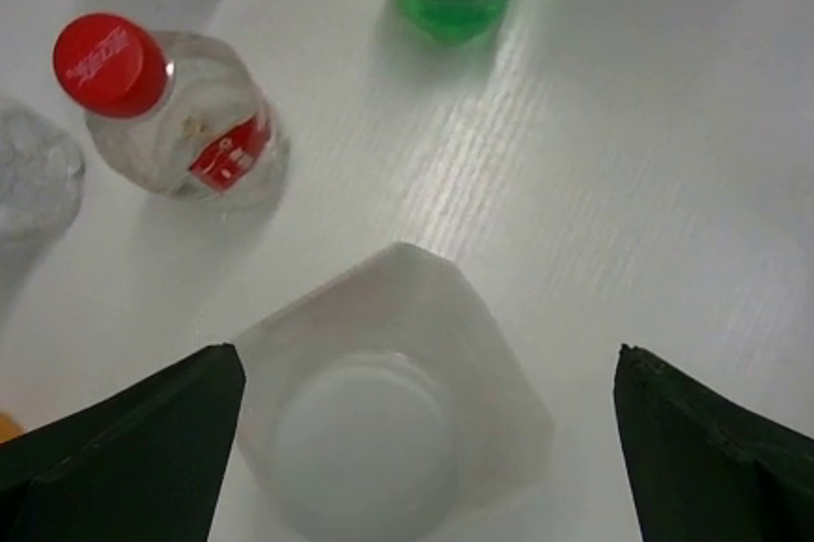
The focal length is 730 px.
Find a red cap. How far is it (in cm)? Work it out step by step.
Position in the image: (107, 60)
Endpoints: (76, 100), (145, 31)
Size in the image = √((145 − 76)² + (100 − 31)²) = 98 px
Real size ≈ 2.9 cm
Distance = focal length × real size ÷ size in the image = 730 × 2.9 ÷ 98 = 21.6 cm
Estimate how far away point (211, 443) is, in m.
0.132
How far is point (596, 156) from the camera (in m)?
0.376
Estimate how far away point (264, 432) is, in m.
0.368
